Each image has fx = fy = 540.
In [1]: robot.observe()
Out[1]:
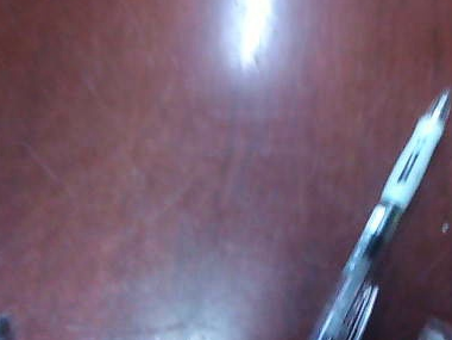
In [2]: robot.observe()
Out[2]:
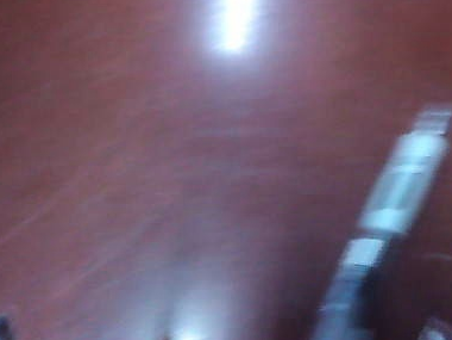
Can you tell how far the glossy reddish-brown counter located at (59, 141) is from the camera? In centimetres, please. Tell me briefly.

Roughly 22.0 cm from the viewpoint.

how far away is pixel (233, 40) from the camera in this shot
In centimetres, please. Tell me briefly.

Pixel (233, 40) sits about 22.7 cm away.

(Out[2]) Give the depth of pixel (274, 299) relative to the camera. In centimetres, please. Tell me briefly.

About 19.1 cm from the camera.

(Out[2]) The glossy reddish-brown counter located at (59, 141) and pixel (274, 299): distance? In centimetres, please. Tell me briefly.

About 10.4 cm.

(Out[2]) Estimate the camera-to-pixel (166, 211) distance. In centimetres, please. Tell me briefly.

Pixel (166, 211) sits about 20.6 cm away.

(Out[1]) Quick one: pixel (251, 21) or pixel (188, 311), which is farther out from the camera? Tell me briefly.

Farther: pixel (251, 21)

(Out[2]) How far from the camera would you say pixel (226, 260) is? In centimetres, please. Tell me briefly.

Roughly 19.7 cm from the viewpoint.

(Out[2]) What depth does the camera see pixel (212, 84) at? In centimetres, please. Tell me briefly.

The depth is 22.1 cm.

